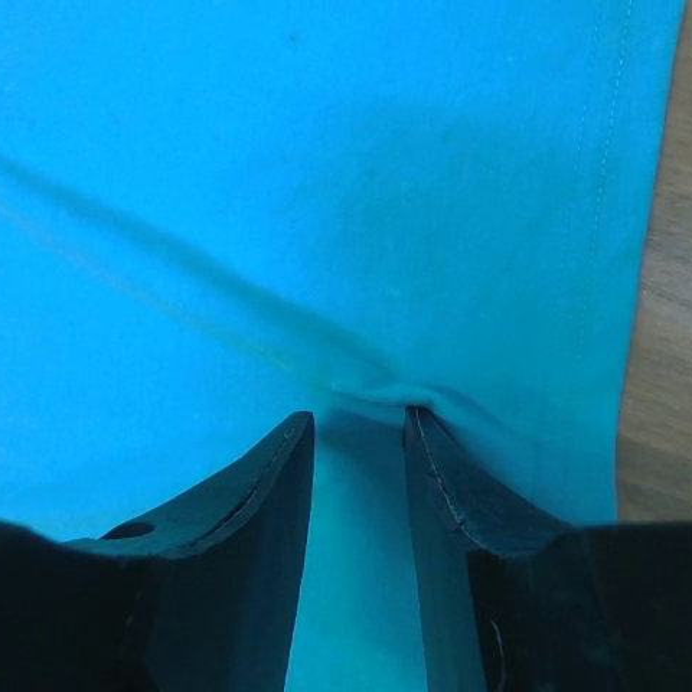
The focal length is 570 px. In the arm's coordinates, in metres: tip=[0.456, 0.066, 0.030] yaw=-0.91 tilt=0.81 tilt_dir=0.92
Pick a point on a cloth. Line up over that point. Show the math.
Cloth: pixel (208, 219)
Spot straight below the gripper: (360, 423)
Gap right in the image ≈ -0.040 m
Gap up in the image ≈ 0.054 m
Image right, in the arm's axes = (cos(yaw), sin(yaw)) = (cos(-0.91), sin(-0.91)) = (0.614, -0.790)
Image up, in the arm's axes = (-sin(yaw), cos(yaw)) = (0.790, 0.614)
Move = gap right × image right + gap up × image up = -0.040 × (0.614, -0.790) + 0.054 × (0.790, 0.614) = (0.018, 0.065) m
Target = tip + move = (0.456, 0.066) + (0.018, 0.065) = (0.474, 0.131) m
Length of the move = √(0.018² + 0.065²) = 0.067 m
Lined up to begin with (within 0.02 m)? 0.067 ≥ 0.02, so no
